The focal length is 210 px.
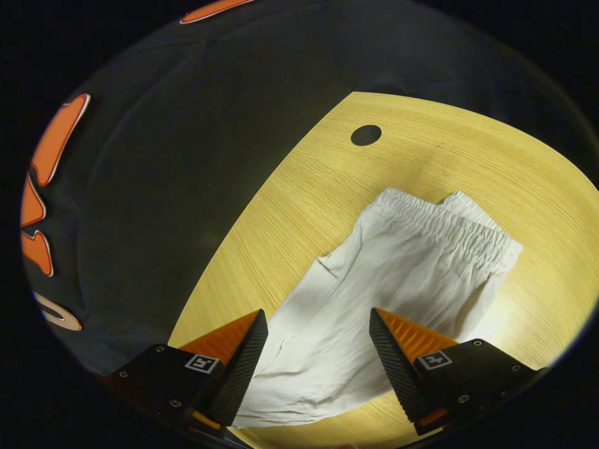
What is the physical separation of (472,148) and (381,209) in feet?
0.562

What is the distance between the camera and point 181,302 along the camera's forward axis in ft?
1.478

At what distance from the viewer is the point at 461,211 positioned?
0.152 m

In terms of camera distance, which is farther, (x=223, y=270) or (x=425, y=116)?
(x=223, y=270)

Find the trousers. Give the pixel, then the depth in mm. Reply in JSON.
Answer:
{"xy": [405, 280], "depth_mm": 172}

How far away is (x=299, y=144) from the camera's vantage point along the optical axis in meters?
0.395

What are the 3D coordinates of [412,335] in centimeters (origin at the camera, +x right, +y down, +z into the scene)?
(6.5, 7.4, 8.6)

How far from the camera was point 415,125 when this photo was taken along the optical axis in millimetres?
242

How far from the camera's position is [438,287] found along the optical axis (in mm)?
149

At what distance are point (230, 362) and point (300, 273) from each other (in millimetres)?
201

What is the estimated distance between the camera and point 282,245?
1.016 ft

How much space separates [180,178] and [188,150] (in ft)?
0.179

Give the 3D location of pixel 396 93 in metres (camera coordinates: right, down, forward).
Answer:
(0.242, -0.390, 0.366)

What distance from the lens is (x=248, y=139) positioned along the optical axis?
325 millimetres

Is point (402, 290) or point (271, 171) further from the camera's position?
point (271, 171)

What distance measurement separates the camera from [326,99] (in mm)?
359

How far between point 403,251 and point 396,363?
13.4 centimetres

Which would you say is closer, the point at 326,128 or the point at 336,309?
the point at 336,309
